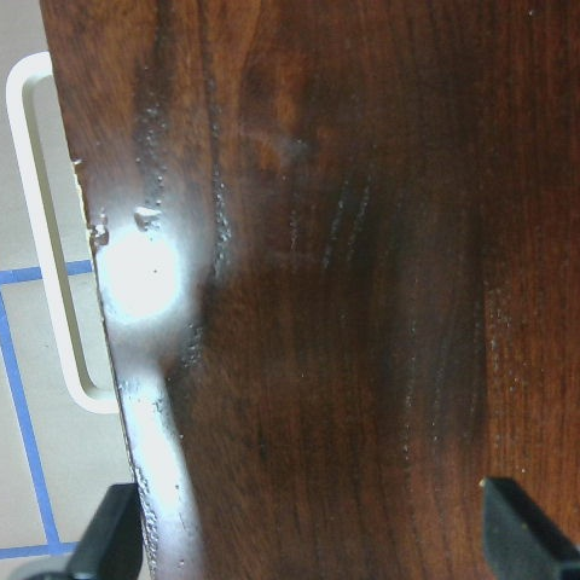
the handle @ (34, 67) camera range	240 mm.
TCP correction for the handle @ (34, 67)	112 mm to the left and 144 mm up.
